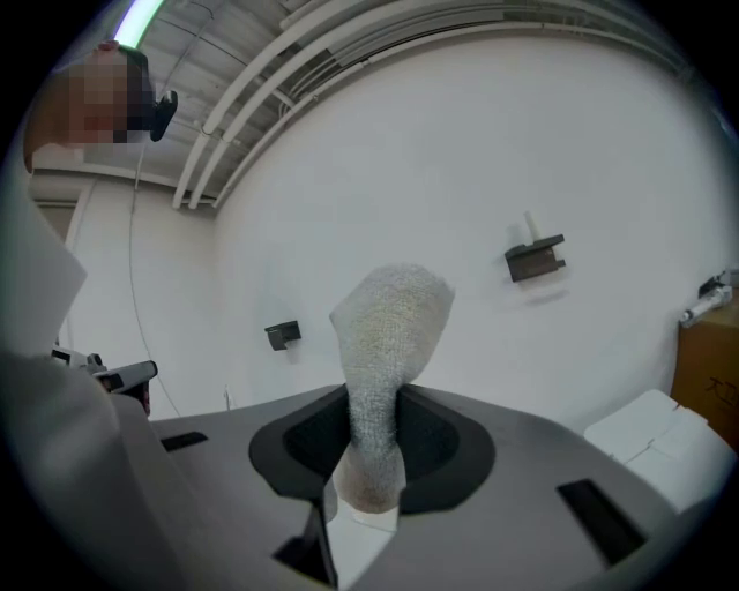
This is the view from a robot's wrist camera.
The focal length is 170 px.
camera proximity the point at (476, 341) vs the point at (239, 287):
The point at (476, 341).
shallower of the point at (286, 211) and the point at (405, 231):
The point at (405, 231).
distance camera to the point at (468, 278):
24.2 inches.
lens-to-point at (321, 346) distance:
36.2 inches.
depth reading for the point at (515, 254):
19.8 inches.
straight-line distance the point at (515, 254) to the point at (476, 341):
13.9 inches.
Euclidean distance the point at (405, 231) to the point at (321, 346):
28.7 inches.
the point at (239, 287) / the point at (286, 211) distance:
32.7 inches.
